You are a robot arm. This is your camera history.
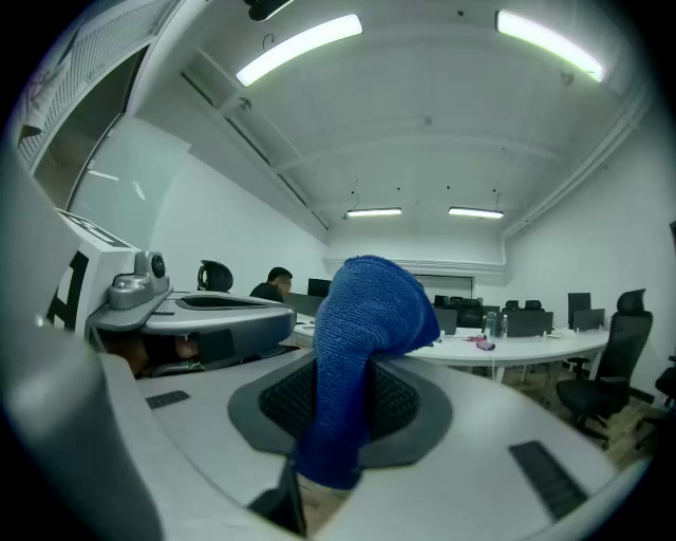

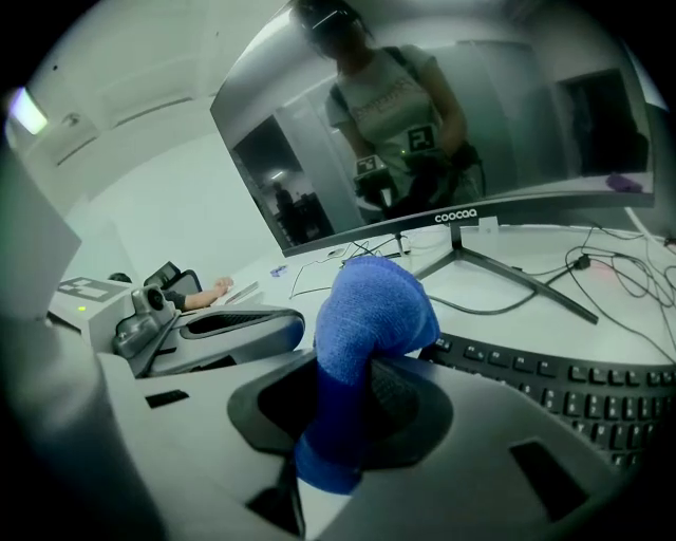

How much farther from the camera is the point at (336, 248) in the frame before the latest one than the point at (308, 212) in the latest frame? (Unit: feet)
16 ft
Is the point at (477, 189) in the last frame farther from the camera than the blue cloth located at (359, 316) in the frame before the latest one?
yes
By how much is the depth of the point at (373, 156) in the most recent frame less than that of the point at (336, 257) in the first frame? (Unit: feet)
16 ft
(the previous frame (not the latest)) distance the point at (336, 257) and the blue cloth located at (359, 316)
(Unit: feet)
roughly 16 ft
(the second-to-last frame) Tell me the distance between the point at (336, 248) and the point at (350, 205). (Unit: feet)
roughly 5 ft
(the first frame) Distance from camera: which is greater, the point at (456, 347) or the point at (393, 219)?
the point at (393, 219)
